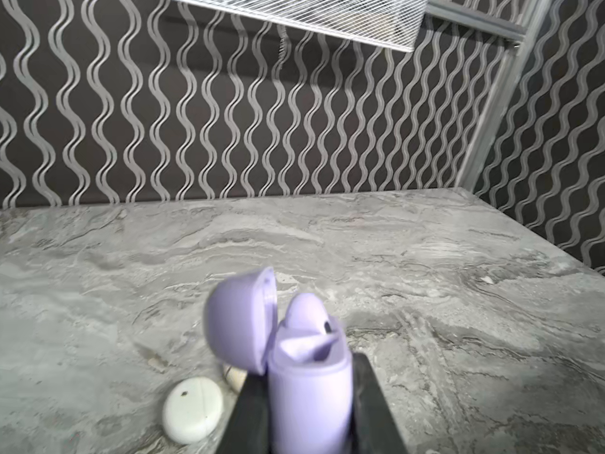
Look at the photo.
the point at (168, 178) depth estimate (millimeters): 599
the point at (468, 348) depth estimate (millimeters): 426
the white round case at (193, 410) depth estimate (millimeters): 294
the open lavender charging case at (310, 413) depth estimate (millimeters): 72
the point at (271, 144) depth estimate (millimeters): 649
